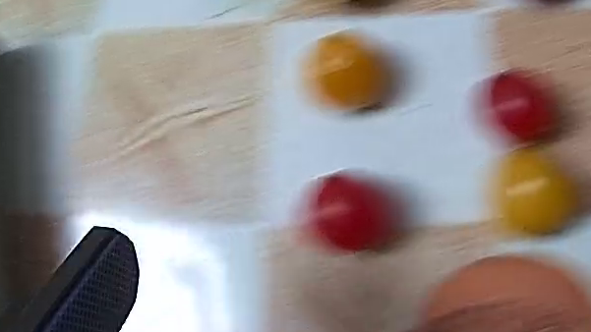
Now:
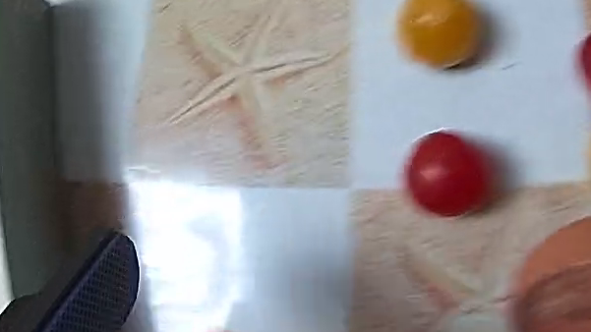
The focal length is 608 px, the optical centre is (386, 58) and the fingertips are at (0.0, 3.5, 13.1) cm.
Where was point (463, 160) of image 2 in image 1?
[359, 196]
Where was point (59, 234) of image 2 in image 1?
[6, 262]
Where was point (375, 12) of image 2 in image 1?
[289, 58]
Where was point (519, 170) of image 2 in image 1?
[420, 210]
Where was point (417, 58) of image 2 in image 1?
[326, 101]
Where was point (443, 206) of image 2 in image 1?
[345, 243]
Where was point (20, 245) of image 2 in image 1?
out of view
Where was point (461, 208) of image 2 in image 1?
[362, 246]
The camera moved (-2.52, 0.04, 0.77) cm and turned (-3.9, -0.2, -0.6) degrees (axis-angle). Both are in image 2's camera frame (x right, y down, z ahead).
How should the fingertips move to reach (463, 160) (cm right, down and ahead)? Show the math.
Same point in image 1: (359, 196)
Lens distortion: small
Without the rotation = (359, 196) rotated by (3.9, 0.2, 0.6) degrees = (360, 153)
Parallax in x = 360 - 463 = -103 px
Pixels from centre = 360 - 386 = -26 px
Depth = (focal length * move right - pixels from centre * move ahead) / parallax = (608 * (-2.52) - (-26) * 0.77) / (-103) = (-1532.16 - (-20.02)) / (-103) = -1512.14 / (-103) = 14.7 cm
Right of the camera = (x - centre x) * depth / focal length = (463 - 386) * 14.7 / 608 = 1.9 cm
Down from the camera = (y - centre y) * depth / focal length = (160 - 58) * 14.7 / 608 = 2.5 cm
From the fingertips = (right, down, depth) - fingertips = (1.9, 2.5, 14.7) - (0.0, 3.5, 13.1) = (1.9, -1.0, 1.6) cm
Between the fingers? no
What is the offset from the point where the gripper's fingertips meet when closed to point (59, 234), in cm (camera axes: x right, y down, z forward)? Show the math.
Same point in image 1: (6, 262)
Lens distortion: too large to triangulate
Estimated depth ~ 15.8 cm
Right of the camera ~ -9.8 cm
Down from the camera ~ 5.3 cm
From the fingertips = (right, down, depth) - fingertips = (-9.8, 5.3, 15.8) - (0.0, 3.5, 13.1) = (-9.8, 1.8, 2.7) cm
Between the fingers? no
